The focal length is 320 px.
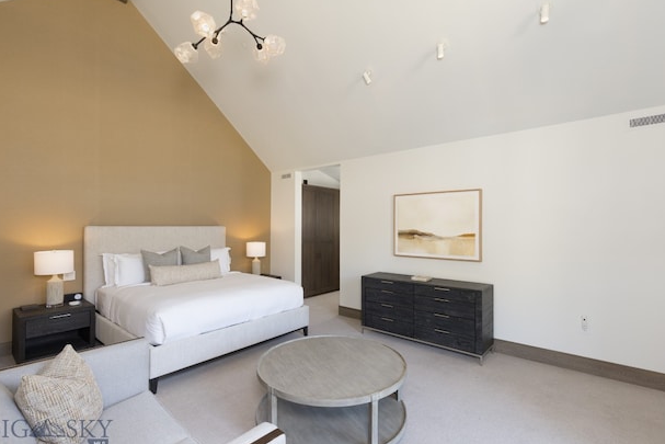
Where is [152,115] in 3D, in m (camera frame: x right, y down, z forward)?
(-2.53, -1.49, 4.50)

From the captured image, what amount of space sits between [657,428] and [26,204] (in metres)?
5.96

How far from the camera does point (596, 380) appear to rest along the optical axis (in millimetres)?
2937

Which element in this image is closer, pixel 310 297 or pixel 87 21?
pixel 87 21

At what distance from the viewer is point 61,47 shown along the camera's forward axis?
373cm

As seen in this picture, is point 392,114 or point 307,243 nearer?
point 392,114

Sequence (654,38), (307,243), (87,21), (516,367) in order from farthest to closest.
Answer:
(307,243)
(87,21)
(516,367)
(654,38)

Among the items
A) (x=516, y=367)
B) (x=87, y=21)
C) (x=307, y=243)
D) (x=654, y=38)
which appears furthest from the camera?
(x=307, y=243)

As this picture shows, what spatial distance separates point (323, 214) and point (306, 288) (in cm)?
150

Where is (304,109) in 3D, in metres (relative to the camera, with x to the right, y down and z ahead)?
(-0.39, -1.56, 4.43)

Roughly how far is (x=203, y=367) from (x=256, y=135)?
365 cm

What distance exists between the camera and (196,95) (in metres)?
4.98

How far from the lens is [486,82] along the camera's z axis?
3.19m

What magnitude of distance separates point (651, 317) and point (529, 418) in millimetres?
1565

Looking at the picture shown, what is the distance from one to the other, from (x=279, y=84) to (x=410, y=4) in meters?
2.00

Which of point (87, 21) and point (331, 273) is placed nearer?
point (87, 21)

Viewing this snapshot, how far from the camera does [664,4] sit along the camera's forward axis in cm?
226

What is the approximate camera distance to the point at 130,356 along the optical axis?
1.86m

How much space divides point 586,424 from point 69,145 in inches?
222

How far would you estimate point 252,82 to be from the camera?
4.45m

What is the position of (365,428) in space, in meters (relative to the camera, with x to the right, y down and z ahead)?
(0.22, 1.38, 2.14)

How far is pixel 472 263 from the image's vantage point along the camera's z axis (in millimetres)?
3793

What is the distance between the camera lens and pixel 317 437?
2035mm
